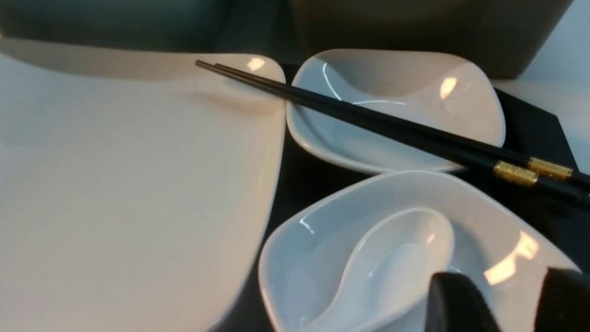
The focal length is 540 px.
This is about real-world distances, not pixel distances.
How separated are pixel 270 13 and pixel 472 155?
0.841 feet

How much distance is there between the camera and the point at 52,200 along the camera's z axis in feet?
1.003

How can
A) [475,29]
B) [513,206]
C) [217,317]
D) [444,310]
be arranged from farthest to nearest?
[475,29], [513,206], [217,317], [444,310]

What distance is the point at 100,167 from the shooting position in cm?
32.6

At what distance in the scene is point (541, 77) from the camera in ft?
1.363

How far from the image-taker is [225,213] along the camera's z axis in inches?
11.66

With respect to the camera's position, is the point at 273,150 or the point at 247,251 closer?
the point at 247,251

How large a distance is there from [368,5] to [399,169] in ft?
0.356

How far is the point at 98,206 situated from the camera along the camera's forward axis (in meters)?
0.302

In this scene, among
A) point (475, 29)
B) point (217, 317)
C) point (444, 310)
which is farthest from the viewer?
point (475, 29)

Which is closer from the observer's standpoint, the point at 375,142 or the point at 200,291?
the point at 200,291

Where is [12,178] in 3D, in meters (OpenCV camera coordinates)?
(-0.162, 0.007, 0.320)

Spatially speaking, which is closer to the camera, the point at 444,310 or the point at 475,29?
the point at 444,310

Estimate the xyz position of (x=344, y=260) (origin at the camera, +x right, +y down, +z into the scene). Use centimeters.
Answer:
(2.4, 4.5, 25.9)

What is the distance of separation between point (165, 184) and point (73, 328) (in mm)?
97

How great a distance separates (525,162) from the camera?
291mm

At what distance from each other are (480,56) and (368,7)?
0.317 ft

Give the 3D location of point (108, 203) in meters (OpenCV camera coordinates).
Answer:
(-0.103, 0.021, 0.304)

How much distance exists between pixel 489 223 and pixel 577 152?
135mm

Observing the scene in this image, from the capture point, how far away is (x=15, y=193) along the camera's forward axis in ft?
1.017

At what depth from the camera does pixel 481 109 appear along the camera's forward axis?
1.118 ft

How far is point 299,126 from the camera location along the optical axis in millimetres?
340

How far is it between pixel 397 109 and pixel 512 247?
0.471 ft
